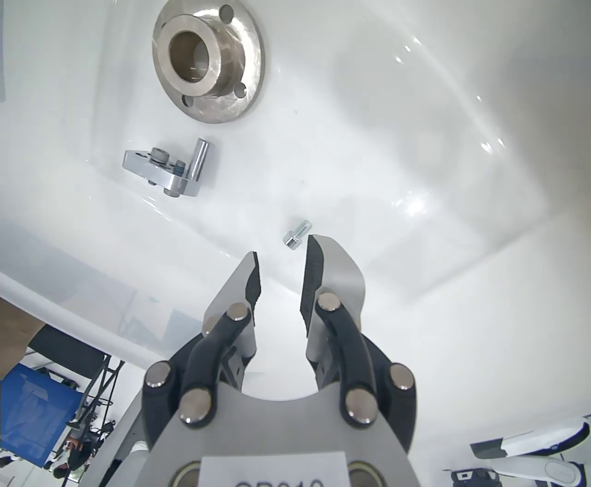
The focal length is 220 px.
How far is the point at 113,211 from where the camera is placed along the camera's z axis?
0.601 ft

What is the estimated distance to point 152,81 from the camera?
0.396 ft

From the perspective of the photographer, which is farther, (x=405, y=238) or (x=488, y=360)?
(x=488, y=360)

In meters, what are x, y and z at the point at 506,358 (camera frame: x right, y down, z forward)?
(0.239, 0.127, 0.225)

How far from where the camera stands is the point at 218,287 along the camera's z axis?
221 mm

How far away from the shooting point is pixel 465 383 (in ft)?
0.861

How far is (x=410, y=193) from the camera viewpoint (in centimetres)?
13.7

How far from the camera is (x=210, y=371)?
0.064 meters

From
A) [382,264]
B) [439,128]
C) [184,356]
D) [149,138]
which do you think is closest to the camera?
[184,356]

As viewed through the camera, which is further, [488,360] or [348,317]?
[488,360]

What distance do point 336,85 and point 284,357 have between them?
0.916 feet

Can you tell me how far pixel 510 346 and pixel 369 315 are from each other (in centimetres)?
15.7

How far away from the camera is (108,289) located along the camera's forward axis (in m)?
0.248

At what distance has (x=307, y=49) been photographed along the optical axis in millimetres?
103

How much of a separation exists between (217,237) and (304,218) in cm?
7.5

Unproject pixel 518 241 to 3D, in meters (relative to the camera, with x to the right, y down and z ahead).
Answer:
(0.161, -0.001, 0.144)

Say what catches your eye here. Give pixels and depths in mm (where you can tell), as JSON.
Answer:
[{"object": "flange", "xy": [208, 57]}, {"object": "small bolt", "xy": [297, 233], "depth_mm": 163}, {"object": "bracket", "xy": [168, 170], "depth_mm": 133}]

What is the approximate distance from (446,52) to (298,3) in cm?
7.2
